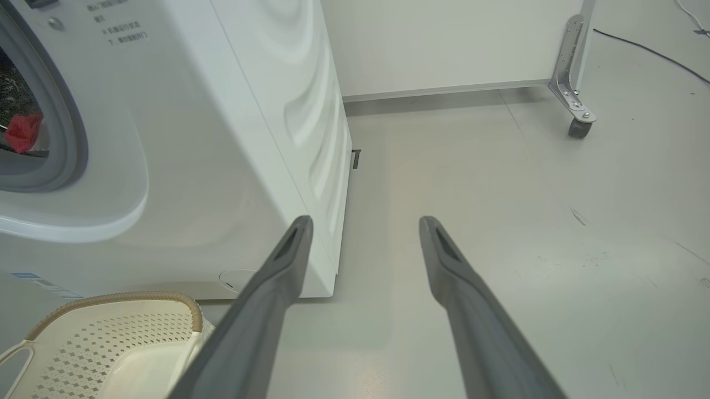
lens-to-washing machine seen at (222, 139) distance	21.7 cm
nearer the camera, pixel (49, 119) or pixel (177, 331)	Pixel (49, 119)
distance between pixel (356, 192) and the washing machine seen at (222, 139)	44.5 cm
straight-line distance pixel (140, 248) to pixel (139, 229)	5.1 cm
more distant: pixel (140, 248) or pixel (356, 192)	Pixel (356, 192)
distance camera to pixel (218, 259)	36.1 cm
